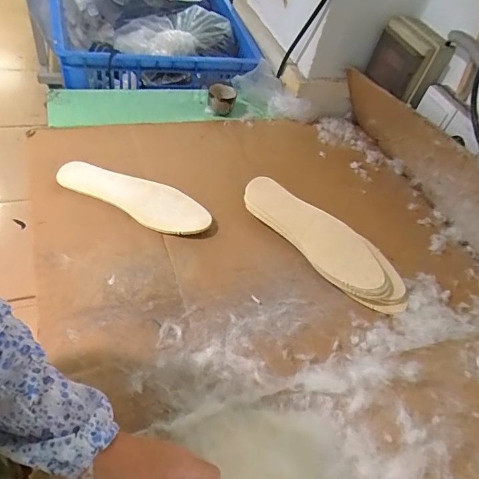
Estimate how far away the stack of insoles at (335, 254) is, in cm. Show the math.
Endpoints: (246, 185), (406, 304)
Physical size ≈ 32.7 cm
Apparent size = sqrt((406 - 246)^2 + (304 - 185)^2) = 199 px
Focal length ≈ 390 px
Distance from the camera = focal length * physical size / apparent size = 390 * 32.7 / 199 = 64.1 cm
